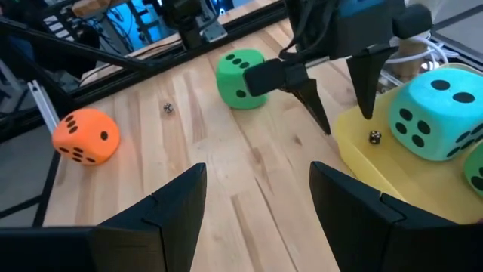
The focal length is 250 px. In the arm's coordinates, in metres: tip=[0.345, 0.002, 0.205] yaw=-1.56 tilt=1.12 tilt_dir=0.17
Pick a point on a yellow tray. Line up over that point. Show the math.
Yellow tray: at (425, 182)
Going straight down, the gripper lands: below the picture
Offset right in the picture ≈ 0.151 m
Offset up in the picture ≈ 0.097 m
Picture right, in the arm's axes = (cos(yaw), sin(yaw)) = (cos(-1.56), sin(-1.56)) = (0.011, -1.000)
Picture up, in the arm's axes = (-sin(yaw), cos(yaw)) = (1.000, 0.011)
Move = offset right × picture right + offset up × picture up = 0.151 × (0.011, -1.000) + 0.097 × (1.000, 0.011) = (0.099, -0.150) m
New position = tip + move = (0.345, 0.002) + (0.099, -0.150) = (0.444, -0.148) m
Distance to move = √(0.099² + (-0.150)²) = 0.180 m
Lined up to begin with (within 0.02 m)? 0.180 ≥ 0.02, so no
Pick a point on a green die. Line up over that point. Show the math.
Green die: at (242, 59)
Going straight down, the gripper lands: below the picture
Offset right in the picture ≈ -0.049 m
Offset up in the picture ≈ 0.322 m
Picture right, in the arm's axes = (cos(yaw), sin(yaw)) = (cos(-1.56), sin(-1.56)) = (0.011, -1.000)
Picture up, in the arm's axes = (-sin(yaw), cos(yaw)) = (1.000, 0.011)
Move = offset right × picture right + offset up × picture up = -0.049 × (0.011, -1.000) + 0.322 × (1.000, 0.011) = (0.321, 0.053) m
New position = tip + move = (0.345, 0.002) + (0.321, 0.053) = (0.666, 0.055) m
Distance to move = √(0.321² + 0.053²) = 0.325 m
Lined up to begin with (within 0.02 m)? 0.325 ≥ 0.02, so no
